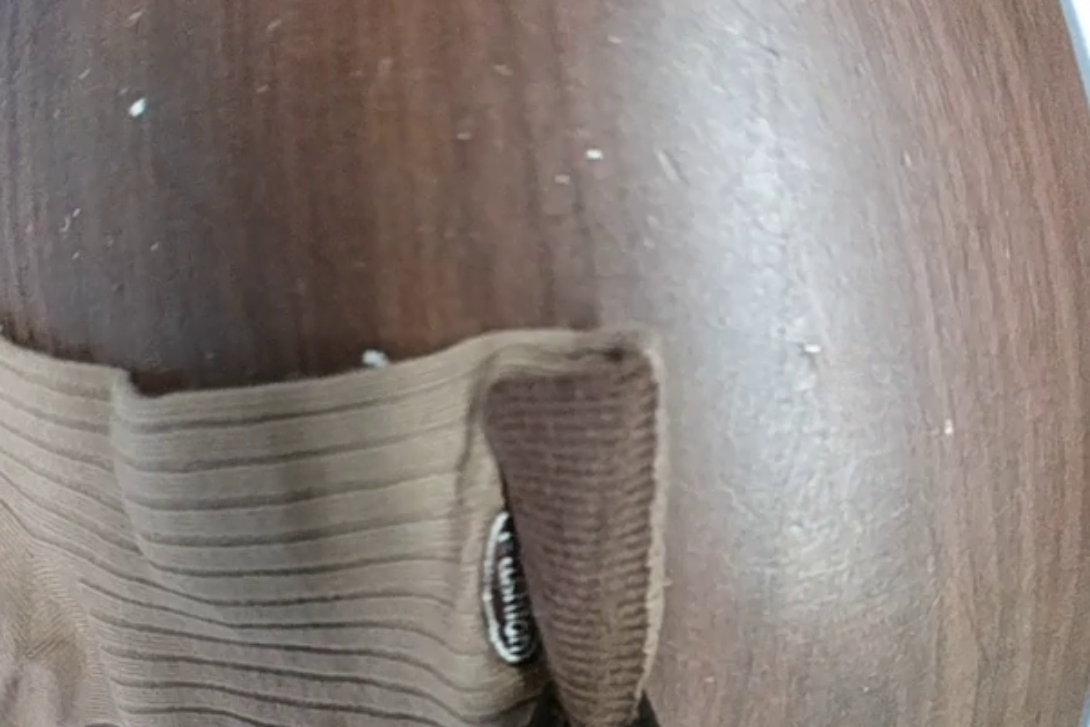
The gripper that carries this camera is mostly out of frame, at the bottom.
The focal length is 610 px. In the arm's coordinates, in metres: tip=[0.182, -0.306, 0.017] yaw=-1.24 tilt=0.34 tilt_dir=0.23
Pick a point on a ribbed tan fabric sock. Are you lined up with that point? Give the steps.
Ribbed tan fabric sock: pixel (234, 566)
Going straight down, the gripper lands at: (593, 710)
Offset right in the picture ≈ -0.064 m
Offset up in the picture ≈ 0.022 m
Picture right, in the arm's axes = (cos(yaw), sin(yaw)) = (cos(-1.24), sin(-1.24)) = (0.325, -0.946)
Picture up, in the arm's axes = (-sin(yaw), cos(yaw)) = (0.946, 0.325)
Move = offset right × picture right + offset up × picture up = -0.064 × (0.325, -0.946) + 0.022 × (0.946, 0.325) = (0.000, 0.068) m
Goal = tip + move = (0.182, -0.306) + (0.000, 0.068) = (0.182, -0.238) m
Distance to move = √(0.000² + 0.068²) = 0.068 m
Lined up (within 0.02 m)? 0.068 ≥ 0.02, so no
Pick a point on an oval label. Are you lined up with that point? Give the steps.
Oval label: pixel (512, 630)
Going straight down, the gripper lands at: (593, 710)
Offset right in the picture ≈ -0.013 m
Offset up in the picture ≈ 0.014 m
Picture right, in the arm's axes = (cos(yaw), sin(yaw)) = (cos(-1.24), sin(-1.24)) = (0.325, -0.946)
Picture up, in the arm's axes = (-sin(yaw), cos(yaw)) = (0.946, 0.325)
Move = offset right × picture right + offset up × picture up = -0.013 × (0.325, -0.946) + 0.014 × (0.946, 0.325) = (0.009, 0.017) m
Goal = tip + move = (0.182, -0.306) + (0.009, 0.017) = (0.191, -0.289) m
Distance to move = √(0.009² + 0.017²) = 0.019 m
Lined up (within 0.02 m)? 0.019 < 0.02, so yes
